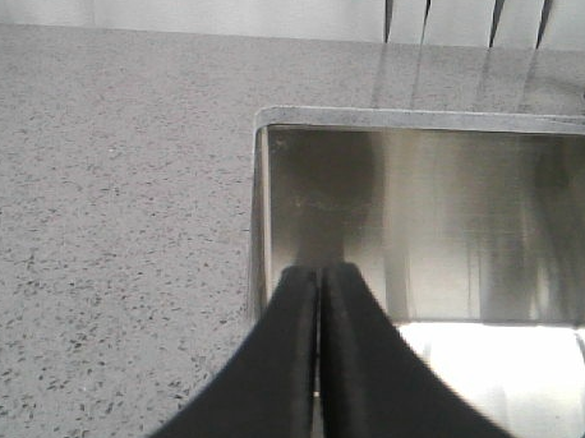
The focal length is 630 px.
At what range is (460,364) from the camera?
52.3 centimetres

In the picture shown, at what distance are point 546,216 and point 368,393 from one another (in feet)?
1.550

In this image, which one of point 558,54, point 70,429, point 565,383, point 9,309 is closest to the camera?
point 70,429

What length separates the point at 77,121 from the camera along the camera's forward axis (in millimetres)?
419

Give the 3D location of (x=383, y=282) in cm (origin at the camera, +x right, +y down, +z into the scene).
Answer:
(7.6, 5.3, 53.3)

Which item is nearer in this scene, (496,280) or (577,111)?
(577,111)

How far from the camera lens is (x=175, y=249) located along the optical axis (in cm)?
30.5

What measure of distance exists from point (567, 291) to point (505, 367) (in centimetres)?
9.0

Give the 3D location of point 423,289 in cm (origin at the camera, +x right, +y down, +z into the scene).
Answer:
(11.1, 5.9, 54.0)

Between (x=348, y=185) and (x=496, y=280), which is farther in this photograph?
(x=496, y=280)

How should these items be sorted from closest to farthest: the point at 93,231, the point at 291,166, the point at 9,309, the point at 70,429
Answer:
the point at 70,429, the point at 9,309, the point at 93,231, the point at 291,166

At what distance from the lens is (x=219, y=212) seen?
33.5cm

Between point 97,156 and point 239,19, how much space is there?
0.271 metres

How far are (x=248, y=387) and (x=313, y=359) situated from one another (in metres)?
0.017

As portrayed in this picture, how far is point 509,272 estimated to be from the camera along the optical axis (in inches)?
21.08

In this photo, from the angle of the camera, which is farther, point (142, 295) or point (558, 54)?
point (558, 54)

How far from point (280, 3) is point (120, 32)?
0.151 m

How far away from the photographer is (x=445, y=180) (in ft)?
1.595

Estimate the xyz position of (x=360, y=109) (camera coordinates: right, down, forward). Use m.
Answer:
(0.051, -0.082, 0.466)

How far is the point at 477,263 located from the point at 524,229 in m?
0.048

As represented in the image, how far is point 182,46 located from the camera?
55.9 cm

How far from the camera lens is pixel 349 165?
47.4cm

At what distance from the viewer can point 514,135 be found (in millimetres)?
471
